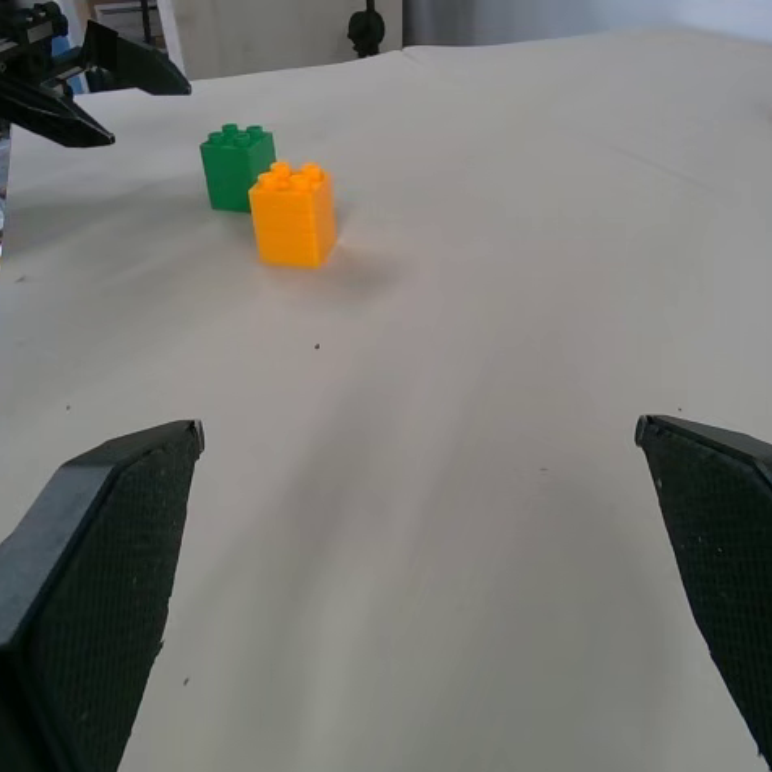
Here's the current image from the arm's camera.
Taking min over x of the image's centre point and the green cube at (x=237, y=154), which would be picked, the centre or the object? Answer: The object
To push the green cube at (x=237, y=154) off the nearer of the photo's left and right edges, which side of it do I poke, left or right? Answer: Right
